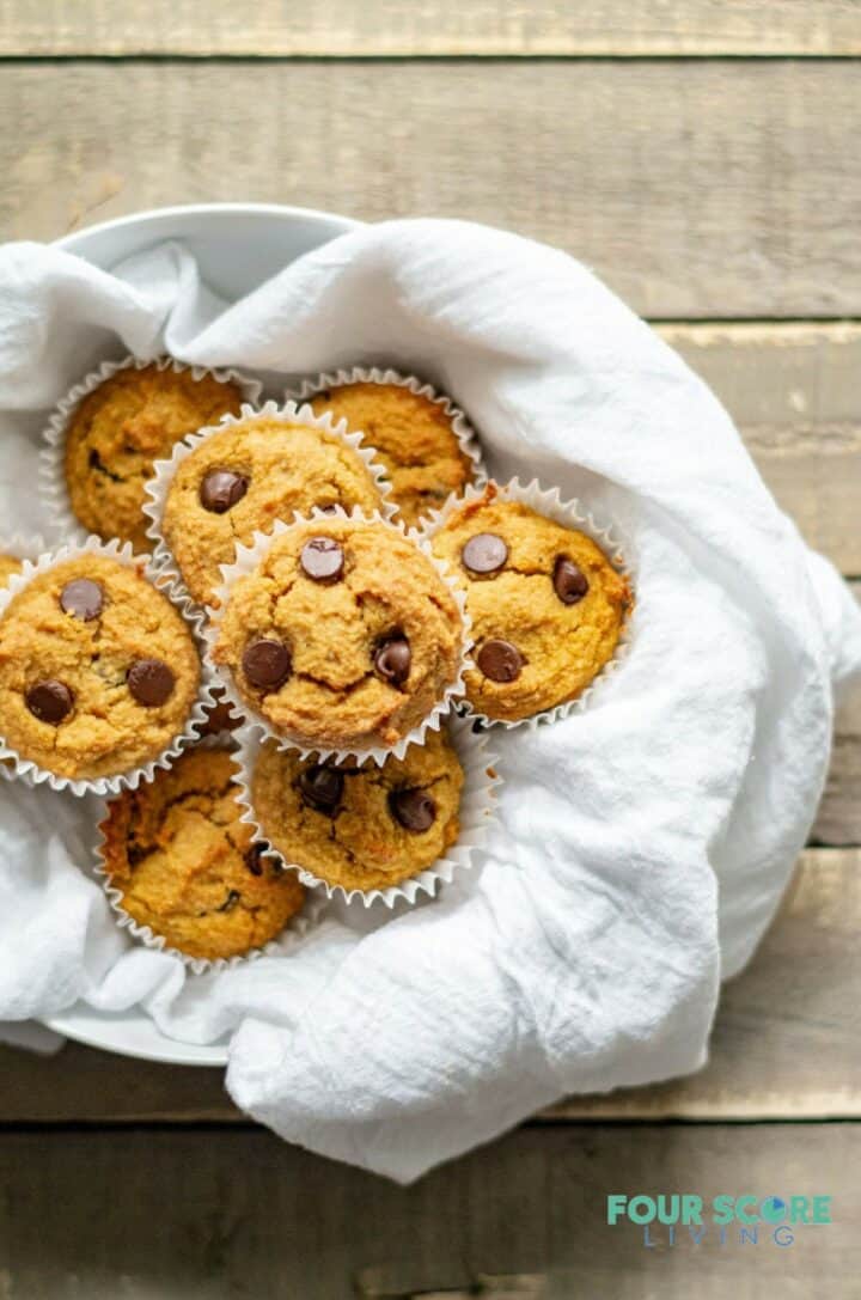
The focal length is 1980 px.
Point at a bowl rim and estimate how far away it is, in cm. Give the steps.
Position in the image: (132, 1021)
Endpoints: (124, 1055), (209, 203)
Apparent size = sqrt((209 - 124)**2 + (1055 - 203)**2) = 856 px
Actual size ~ 25.1 cm
Depth = focal length * actual size / apparent size = 1980 * 25.1 / 856 = 58.1 cm
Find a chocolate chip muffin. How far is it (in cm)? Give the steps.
Position in the image: (341, 634)
Endpoints: (219, 629), (460, 642)
Apparent size = sqrt((460 - 219)**2 + (642 - 629)**2) = 241 px
Actual size ~ 6.3 cm
Depth = focal length * actual size / apparent size = 1980 * 6.3 / 241 = 51.8 cm
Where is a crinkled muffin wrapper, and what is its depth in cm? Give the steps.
Position in the image: (256, 718)
Endpoints: (238, 549), (439, 728)
Apparent size = sqrt((439 - 238)**2 + (728 - 549)**2) = 269 px
Actual size ~ 7.3 cm
Depth = focal length * actual size / apparent size = 1980 * 7.3 / 269 = 53.7 cm
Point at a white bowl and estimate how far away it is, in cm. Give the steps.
Position in the image: (233, 274)
Endpoints: (129, 1055), (220, 203)
Apparent size = sqrt((220 - 129)**2 + (1055 - 203)**2) = 857 px
Actual size ~ 25.3 cm
Depth = focal length * actual size / apparent size = 1980 * 25.3 / 857 = 58.5 cm
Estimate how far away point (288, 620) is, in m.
0.517
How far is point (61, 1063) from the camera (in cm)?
64.1
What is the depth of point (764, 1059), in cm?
64.6
